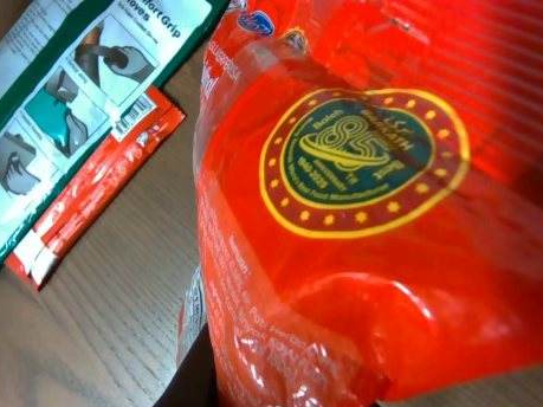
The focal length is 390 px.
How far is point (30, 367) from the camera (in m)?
0.251
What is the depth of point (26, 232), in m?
0.252
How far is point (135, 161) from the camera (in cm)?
23.7
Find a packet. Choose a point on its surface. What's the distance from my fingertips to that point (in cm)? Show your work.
Where the fingertips would meet: at (252, 352), depth ≈ 9.5 cm
Packet: at (153, 120), depth ≈ 23.6 cm
Ahead = object depth - fingertip depth = 23.6 - 9.5 = 14.1 cm
Right of the fingertips ≈ -6.1 cm
Down from the fingertips ≈ -9.1 cm
Distance = sqrt(ahead^2 + right^2 + down^2) = sqrt(14.1^2 + (-6.1)^2 + (-9.1)^2) = 17.9 cm
